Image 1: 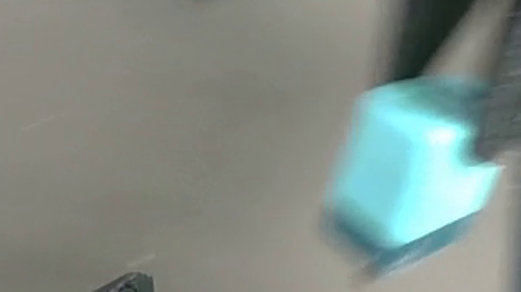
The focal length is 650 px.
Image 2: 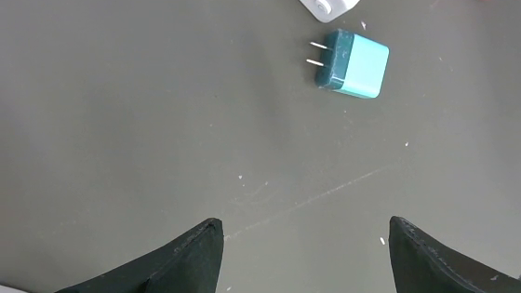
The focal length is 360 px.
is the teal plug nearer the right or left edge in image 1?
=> right
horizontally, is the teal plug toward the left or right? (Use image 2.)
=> right
